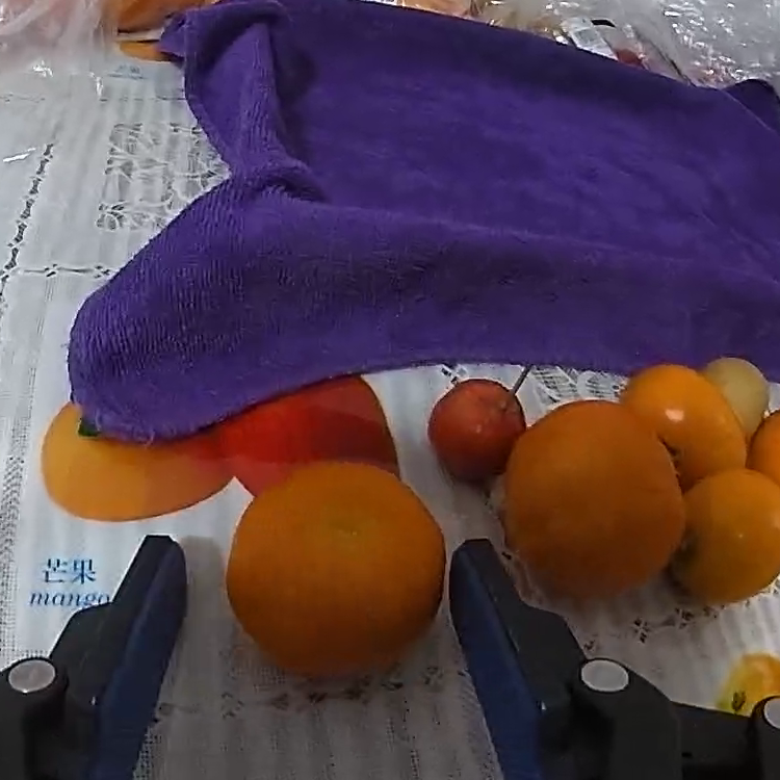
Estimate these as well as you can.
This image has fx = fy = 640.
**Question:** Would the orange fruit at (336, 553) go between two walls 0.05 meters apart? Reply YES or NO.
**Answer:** YES

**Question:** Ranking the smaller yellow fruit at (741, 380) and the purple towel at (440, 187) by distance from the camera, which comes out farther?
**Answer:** the purple towel

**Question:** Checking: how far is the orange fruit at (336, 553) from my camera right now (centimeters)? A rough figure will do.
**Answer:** 10 centimeters

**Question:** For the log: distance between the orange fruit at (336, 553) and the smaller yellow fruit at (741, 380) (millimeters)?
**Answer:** 139 millimeters

